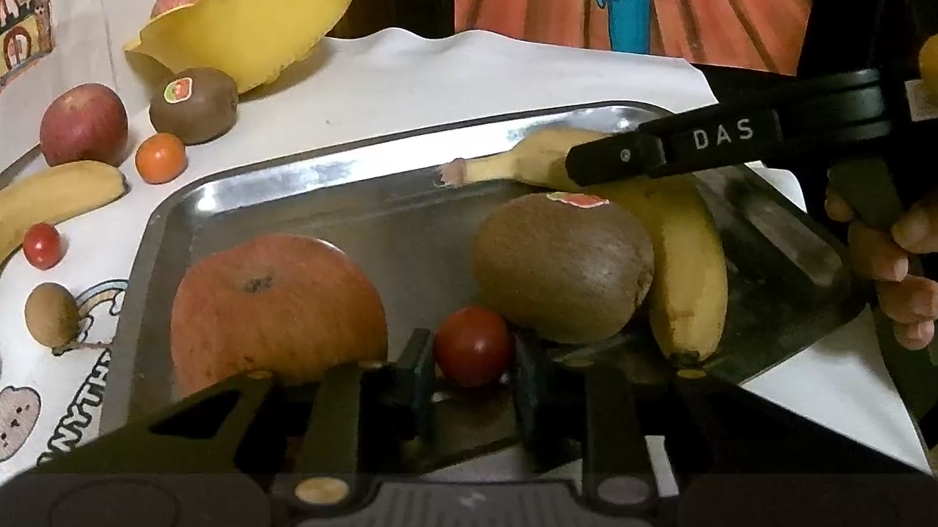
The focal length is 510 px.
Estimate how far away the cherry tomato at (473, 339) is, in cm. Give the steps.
Actual size ≈ 2.4 cm
Edge pixels: (473, 306), (473, 386)
Size in the image = 386 − 306 = 80 px
Depth = focal length × actual size / size in the image = 510 × 2.4 / 80 = 15.3 cm
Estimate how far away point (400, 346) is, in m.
0.18
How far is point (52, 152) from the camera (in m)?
0.25
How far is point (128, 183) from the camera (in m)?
0.28
